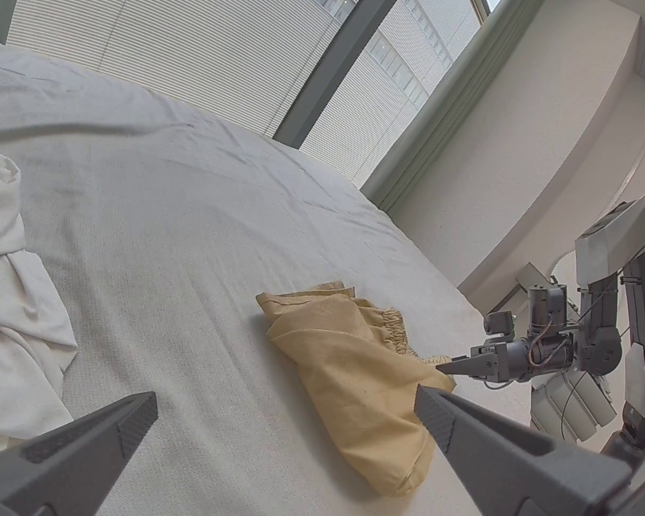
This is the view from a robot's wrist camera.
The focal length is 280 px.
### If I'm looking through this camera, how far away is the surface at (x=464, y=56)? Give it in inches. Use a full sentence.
From where the picture was taken, the surface at (x=464, y=56) is about 58.7 in away.

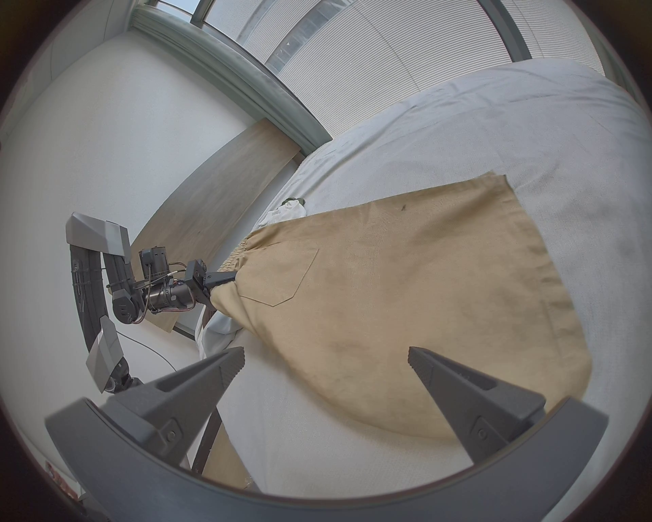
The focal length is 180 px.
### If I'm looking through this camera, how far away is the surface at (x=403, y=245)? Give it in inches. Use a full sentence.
From where the picture was taken, the surface at (x=403, y=245) is about 6.8 in away.

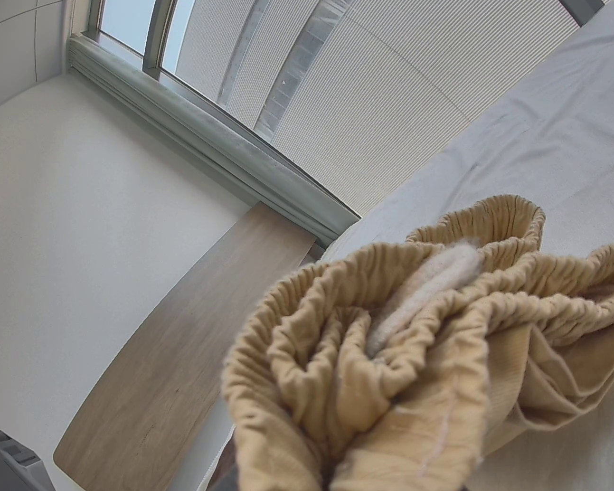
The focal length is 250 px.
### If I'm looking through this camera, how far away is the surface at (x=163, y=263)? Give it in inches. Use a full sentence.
From where the picture was taken, the surface at (x=163, y=263) is about 41.0 in away.

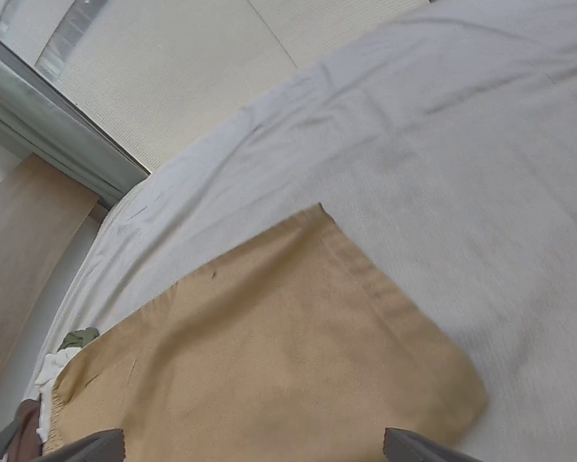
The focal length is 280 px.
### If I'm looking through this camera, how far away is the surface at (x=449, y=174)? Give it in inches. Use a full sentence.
From where the picture was taken, the surface at (x=449, y=174) is about 9.8 in away.

